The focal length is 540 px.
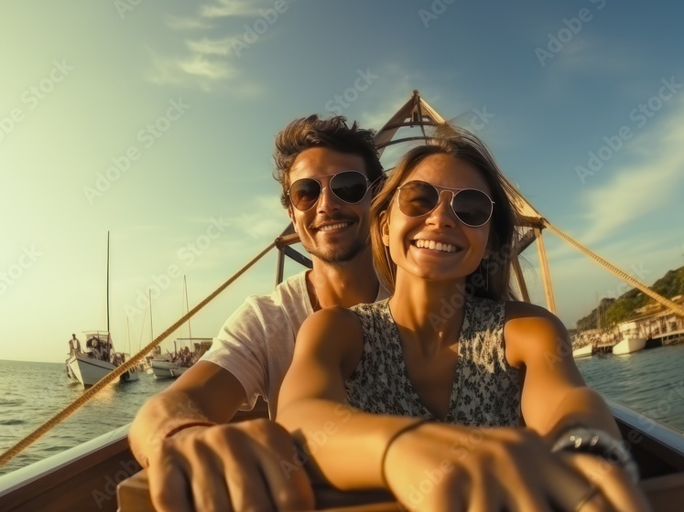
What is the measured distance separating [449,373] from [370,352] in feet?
0.79

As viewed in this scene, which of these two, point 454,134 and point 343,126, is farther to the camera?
point 343,126

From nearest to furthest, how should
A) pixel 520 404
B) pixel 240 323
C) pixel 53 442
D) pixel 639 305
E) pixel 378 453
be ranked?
pixel 378 453
pixel 520 404
pixel 240 323
pixel 53 442
pixel 639 305

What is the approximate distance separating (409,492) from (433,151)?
1226mm

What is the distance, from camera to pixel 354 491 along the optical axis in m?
0.85

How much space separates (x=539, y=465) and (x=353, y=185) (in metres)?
2.19

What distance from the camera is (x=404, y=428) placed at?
792 millimetres

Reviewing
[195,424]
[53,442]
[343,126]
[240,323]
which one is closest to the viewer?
[195,424]

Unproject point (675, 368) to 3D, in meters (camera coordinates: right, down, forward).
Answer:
(15.64, 5.26, 24.15)

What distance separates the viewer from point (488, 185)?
5.48 feet

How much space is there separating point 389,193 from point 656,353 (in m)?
45.0

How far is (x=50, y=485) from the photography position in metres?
2.08

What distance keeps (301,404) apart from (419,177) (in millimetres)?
845

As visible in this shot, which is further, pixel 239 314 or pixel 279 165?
pixel 279 165

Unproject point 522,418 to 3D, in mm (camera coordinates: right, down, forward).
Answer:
(552, 497, 1605)

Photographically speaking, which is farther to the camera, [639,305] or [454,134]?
[639,305]

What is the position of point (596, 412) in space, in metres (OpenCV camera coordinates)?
(0.46, 0.28, 0.94)

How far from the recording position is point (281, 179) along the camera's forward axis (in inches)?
125

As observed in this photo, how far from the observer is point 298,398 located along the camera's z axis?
44.0 inches

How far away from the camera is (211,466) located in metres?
0.83

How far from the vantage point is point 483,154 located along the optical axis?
5.58 ft

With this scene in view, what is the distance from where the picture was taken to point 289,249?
6.14m

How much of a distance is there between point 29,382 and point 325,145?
62.7 meters
